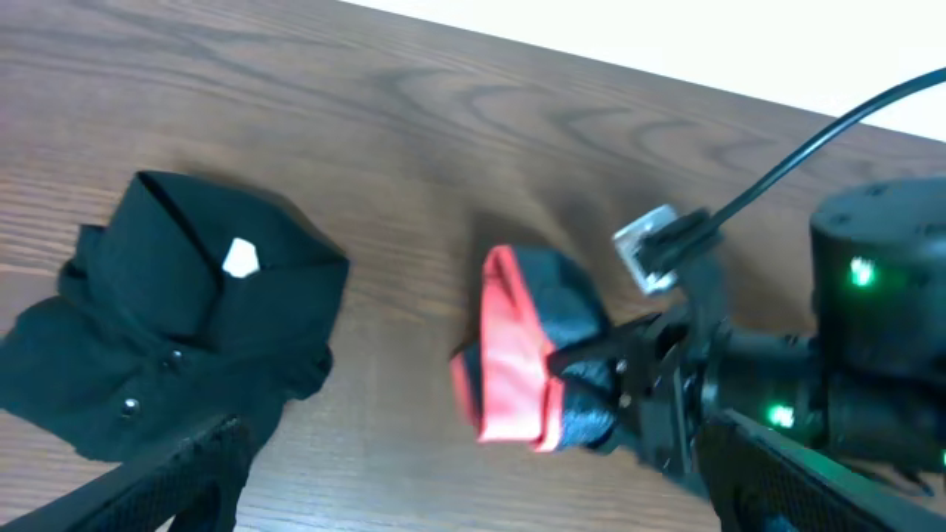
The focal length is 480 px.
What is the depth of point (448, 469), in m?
0.398
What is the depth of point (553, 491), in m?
0.410
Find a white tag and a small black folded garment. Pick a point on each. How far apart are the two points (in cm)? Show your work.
White tag: at (240, 257), depth: about 38.9 cm
Small black folded garment: at (179, 312), depth: about 34.6 cm
Offset across the image: about 4.7 cm
Depth offset = 38.9 - 34.6 = 4.3 cm
Total distance = sqrt(offset across the image^2 + depth offset^2) = sqrt(4.7^2 + 4.3^2) = 6.4 cm
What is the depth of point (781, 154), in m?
0.604
